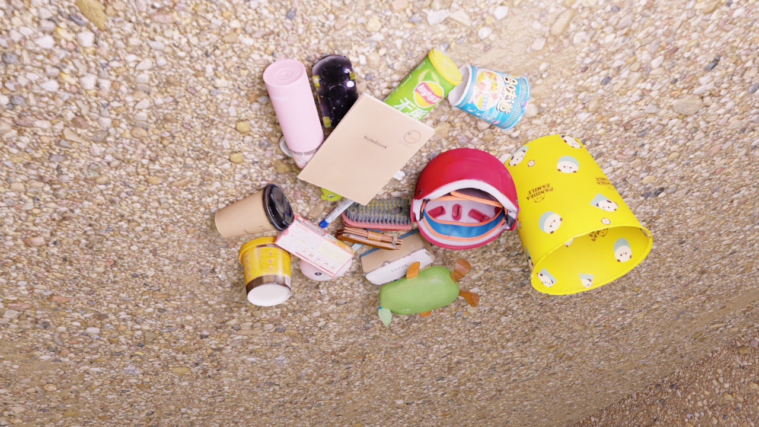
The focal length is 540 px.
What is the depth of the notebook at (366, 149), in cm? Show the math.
Opposite edges: (298, 178), (433, 129)
True span parallel to the image plane ~ 24.5 cm
Apparent span = sqrt((433 - 298)**2 + (178 - 129)**2) = 144 px
Depth = focal length * true span / apparent span = 540 * 24.5 / 144 = 91.9 cm
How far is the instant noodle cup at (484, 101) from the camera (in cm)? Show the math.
Opposite edges: (459, 69), (529, 98)
True span parallel to the image plane ~ 12.8 cm
Apparent span = sqrt((529 - 459)**2 + (98 - 69)**2) = 76 px
Depth = focal length * true span / apparent span = 540 * 12.8 / 76 = 90.9 cm
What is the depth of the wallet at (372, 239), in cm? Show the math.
Opposite edges: (336, 231), (401, 244)
True span parallel to the image plane ~ 14.3 cm
Apparent span = sqrt((401 - 336)**2 + (244 - 231)**2) = 66 px
Depth = focal length * true span / apparent span = 540 * 14.3 / 66 = 117.0 cm
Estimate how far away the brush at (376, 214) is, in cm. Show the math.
Opposite edges: (341, 214), (410, 214)
True span parallel to the image plane ~ 14.3 cm
Apparent span = 410 - 341 = 69 px
Depth = focal length * true span / apparent span = 540 * 14.3 / 69 = 111.9 cm
